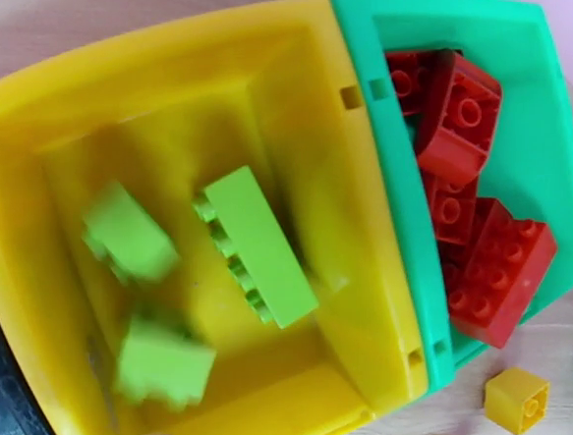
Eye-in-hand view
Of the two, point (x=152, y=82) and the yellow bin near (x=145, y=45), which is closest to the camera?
yellow bin near (x=145, y=45)
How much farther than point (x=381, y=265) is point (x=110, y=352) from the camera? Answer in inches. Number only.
1.5
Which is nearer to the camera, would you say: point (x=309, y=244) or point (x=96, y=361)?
point (x=96, y=361)
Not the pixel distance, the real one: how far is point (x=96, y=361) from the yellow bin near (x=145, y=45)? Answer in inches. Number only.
4.5
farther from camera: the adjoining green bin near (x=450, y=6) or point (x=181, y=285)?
point (x=181, y=285)
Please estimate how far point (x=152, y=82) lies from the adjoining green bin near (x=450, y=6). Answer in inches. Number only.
4.4
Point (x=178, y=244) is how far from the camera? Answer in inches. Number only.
7.1
